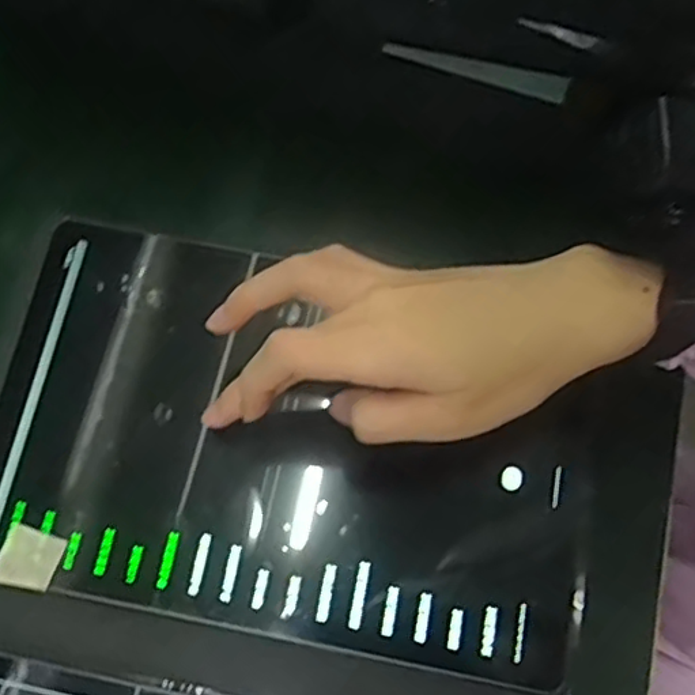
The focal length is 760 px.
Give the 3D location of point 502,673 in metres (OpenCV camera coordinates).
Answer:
(0.061, 0.129, 0.291)

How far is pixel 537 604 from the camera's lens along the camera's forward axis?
302 millimetres

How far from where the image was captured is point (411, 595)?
302 mm

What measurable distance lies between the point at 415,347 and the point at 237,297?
0.074m

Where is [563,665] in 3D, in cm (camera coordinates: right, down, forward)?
(8.7, 12.8, 29.8)

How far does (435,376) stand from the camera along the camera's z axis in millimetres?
267

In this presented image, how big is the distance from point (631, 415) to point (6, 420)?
274 mm

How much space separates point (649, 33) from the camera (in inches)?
12.84

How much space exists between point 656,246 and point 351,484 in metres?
0.144

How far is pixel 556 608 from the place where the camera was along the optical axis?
0.996ft

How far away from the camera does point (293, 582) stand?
0.985 ft

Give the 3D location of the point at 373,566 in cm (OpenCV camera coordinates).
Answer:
(1.1, 9.1, 30.5)

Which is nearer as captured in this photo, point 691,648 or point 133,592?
point 133,592

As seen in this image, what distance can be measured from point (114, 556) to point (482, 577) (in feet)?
0.497

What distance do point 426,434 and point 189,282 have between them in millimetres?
142

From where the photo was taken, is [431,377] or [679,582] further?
[679,582]

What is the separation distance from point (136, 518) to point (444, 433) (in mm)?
133

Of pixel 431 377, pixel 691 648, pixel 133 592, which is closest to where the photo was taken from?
pixel 431 377

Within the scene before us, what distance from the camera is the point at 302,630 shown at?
294mm

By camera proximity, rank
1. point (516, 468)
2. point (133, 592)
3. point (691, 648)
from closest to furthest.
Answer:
1. point (133, 592)
2. point (516, 468)
3. point (691, 648)

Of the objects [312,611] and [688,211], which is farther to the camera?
[312,611]

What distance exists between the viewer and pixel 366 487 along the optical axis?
31.4cm

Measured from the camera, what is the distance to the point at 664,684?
39.5 cm
